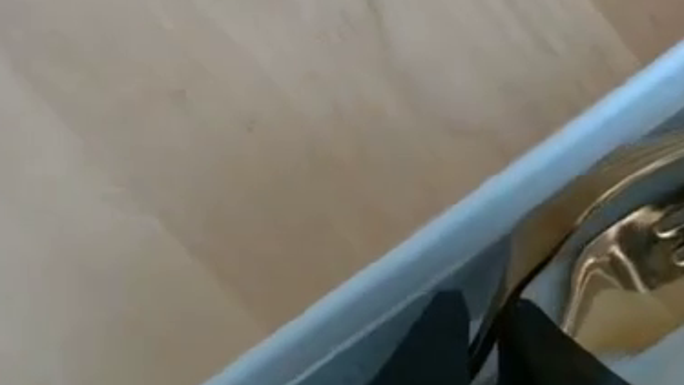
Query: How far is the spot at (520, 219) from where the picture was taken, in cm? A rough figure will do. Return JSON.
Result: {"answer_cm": 11}
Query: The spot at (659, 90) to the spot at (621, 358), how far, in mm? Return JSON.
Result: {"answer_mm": 55}
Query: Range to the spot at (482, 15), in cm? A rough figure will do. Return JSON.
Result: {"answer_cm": 12}
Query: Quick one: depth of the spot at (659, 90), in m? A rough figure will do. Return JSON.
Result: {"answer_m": 0.11}
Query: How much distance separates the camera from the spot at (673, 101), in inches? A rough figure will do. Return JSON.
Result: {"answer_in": 4}
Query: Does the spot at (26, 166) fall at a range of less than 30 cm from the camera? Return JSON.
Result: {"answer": true}
